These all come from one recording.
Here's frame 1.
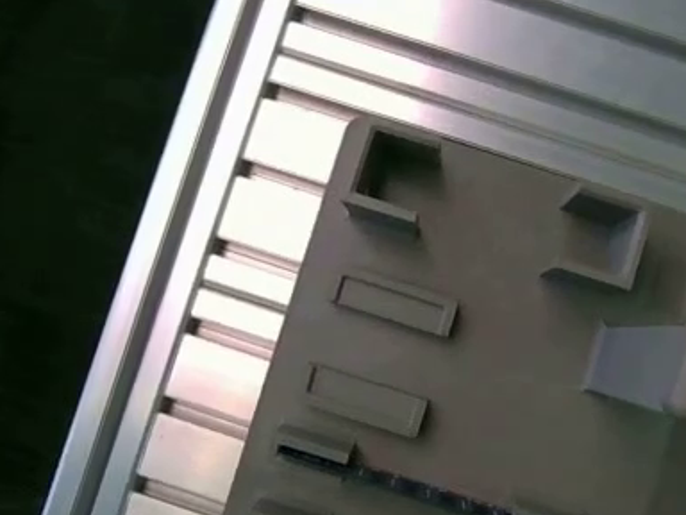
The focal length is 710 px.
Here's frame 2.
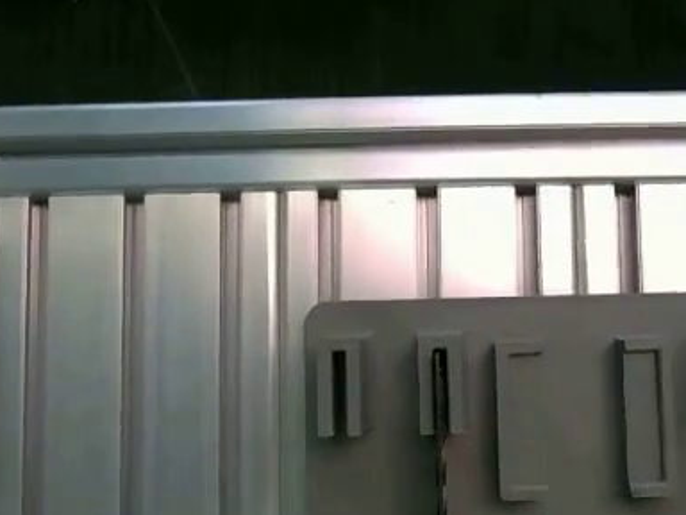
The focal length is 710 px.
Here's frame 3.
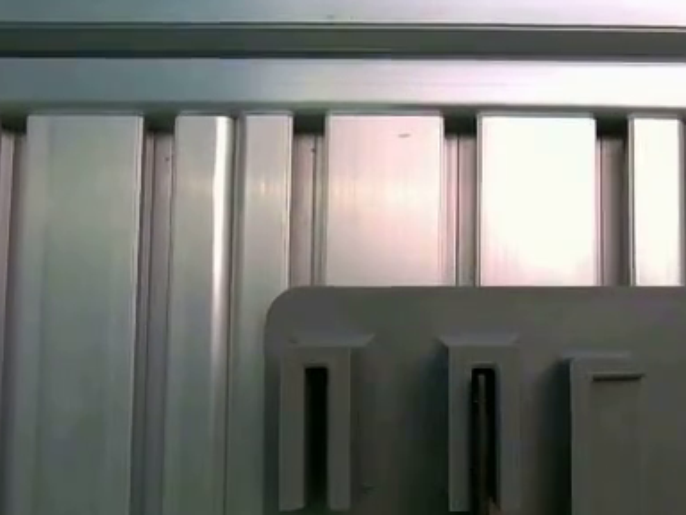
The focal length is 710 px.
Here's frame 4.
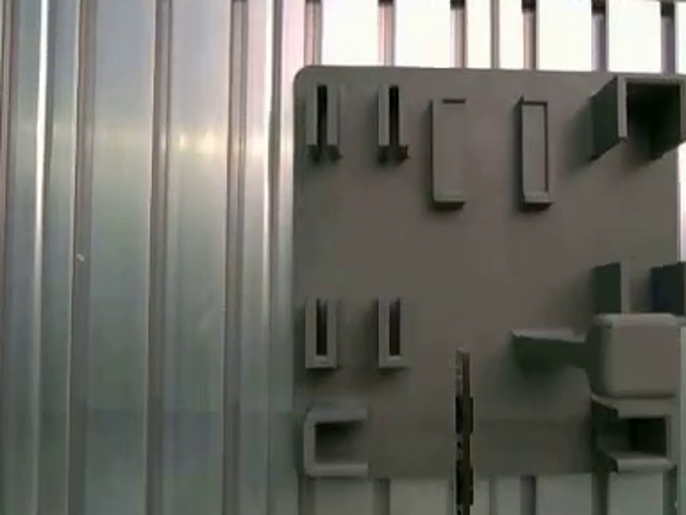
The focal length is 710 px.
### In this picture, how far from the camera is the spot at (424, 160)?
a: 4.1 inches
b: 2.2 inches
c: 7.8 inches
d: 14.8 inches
d

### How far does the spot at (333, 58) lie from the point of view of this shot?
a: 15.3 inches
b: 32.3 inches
a

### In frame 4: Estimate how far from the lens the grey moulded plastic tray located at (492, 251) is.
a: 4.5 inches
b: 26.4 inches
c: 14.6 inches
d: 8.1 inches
c

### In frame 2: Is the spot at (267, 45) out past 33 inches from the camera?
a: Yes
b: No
a

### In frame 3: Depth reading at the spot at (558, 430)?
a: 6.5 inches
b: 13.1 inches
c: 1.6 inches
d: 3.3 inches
a

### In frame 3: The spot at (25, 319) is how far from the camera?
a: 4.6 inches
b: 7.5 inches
b

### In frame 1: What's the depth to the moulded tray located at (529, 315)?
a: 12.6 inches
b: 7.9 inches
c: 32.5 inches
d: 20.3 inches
a

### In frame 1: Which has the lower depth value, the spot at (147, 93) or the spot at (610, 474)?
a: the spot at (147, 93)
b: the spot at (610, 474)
b

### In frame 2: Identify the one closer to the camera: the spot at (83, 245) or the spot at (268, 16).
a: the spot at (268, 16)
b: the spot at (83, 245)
b

